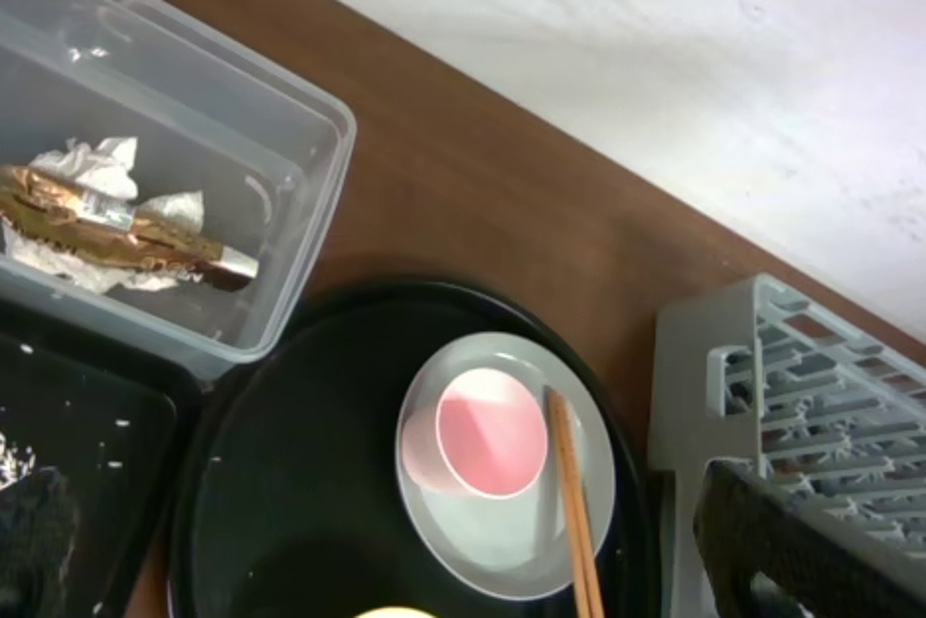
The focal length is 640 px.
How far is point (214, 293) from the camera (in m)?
0.428
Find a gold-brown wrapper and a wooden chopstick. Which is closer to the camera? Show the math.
Gold-brown wrapper: pixel (60, 214), depth ≈ 36.4 cm
Wooden chopstick: pixel (577, 526), depth ≈ 46.7 cm
Comparison: 36.4 < 46.7
Closer: gold-brown wrapper
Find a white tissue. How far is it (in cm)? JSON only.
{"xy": [95, 166], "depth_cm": 38.2}
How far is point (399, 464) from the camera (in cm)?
44.3
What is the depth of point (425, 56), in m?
0.616
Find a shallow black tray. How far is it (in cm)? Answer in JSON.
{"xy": [301, 551], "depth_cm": 40.6}
